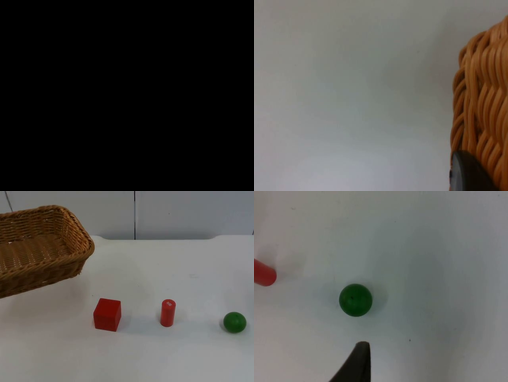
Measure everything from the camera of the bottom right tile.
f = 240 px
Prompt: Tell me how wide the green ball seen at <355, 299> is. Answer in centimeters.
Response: About 4.4 centimeters

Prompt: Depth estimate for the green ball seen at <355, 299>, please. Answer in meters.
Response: About 0.312 meters

